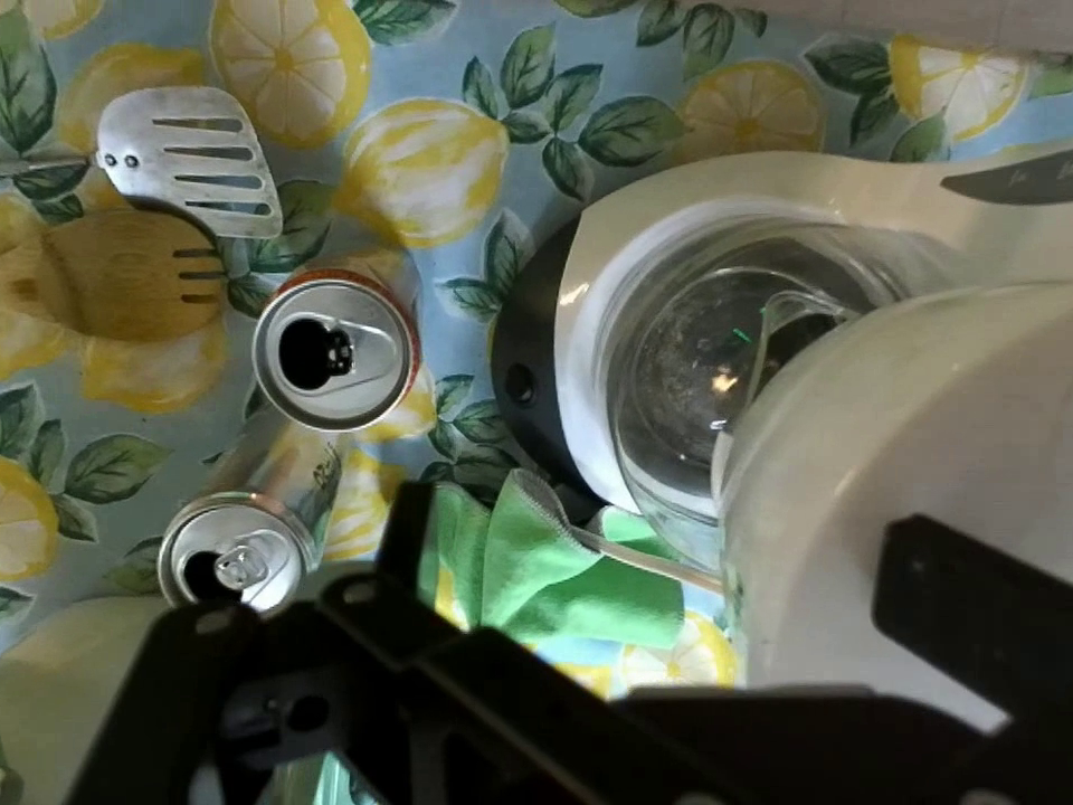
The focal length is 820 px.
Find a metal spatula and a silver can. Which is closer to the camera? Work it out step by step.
Metal spatula: at (181, 152), depth ≈ 38.2 cm
Silver can: at (335, 337), depth ≈ 27.8 cm
Compare the depths: 27.8 < 38.2
Closer to the camera: silver can
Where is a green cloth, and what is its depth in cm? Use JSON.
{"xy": [539, 588], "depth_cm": 42.9}
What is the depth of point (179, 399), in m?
0.433
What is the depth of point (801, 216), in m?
0.377
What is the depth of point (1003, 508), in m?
0.141
